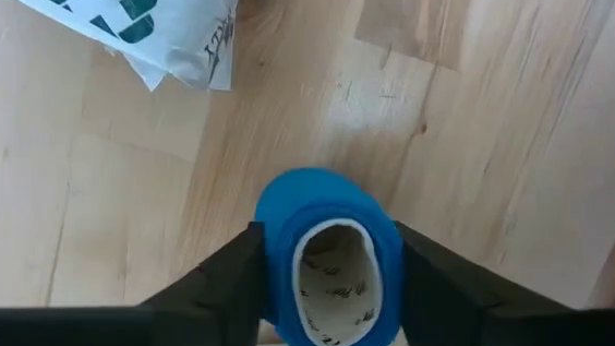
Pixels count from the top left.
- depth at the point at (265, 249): 0.091 m
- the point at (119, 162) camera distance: 0.129 m
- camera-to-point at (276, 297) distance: 0.087 m
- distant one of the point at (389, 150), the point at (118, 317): the point at (389, 150)
